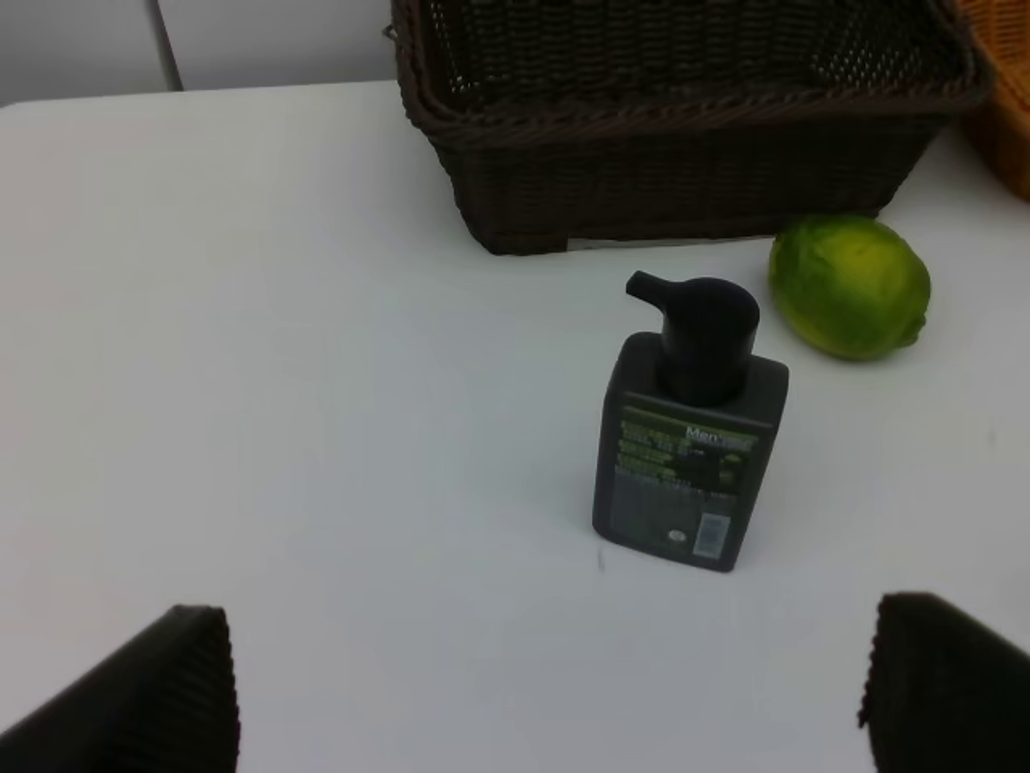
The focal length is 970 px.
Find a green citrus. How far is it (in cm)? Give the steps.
Pixel: (848, 282)
Opposite edges: (849, 216), (849, 358)
Apparent span = 358 - 216 = 142 px
Actual span ≈ 6.9 cm
Distance = focal length × actual span / apparent span = 970 × 6.9 / 142 = 47.1 cm
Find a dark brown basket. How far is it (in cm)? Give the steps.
Pixel: (581, 119)
Opposite edges: (417, 127), (942, 127)
Apparent span = 942 - 417 = 525 px
Actual span ≈ 26.0 cm
Distance = focal length × actual span / apparent span = 970 × 26.0 / 525 = 48.0 cm
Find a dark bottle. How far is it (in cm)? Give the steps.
Pixel: (692, 401)
Opposite edges: (606, 403), (775, 435)
Apparent span = √((775 - 606)² + (435 - 403)²) = 172 px
Actual span ≈ 6.1 cm
Distance = focal length × actual span / apparent span = 970 × 6.1 / 172 = 34.4 cm
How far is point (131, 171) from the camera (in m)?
0.580
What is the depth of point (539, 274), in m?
0.530
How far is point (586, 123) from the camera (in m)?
0.457
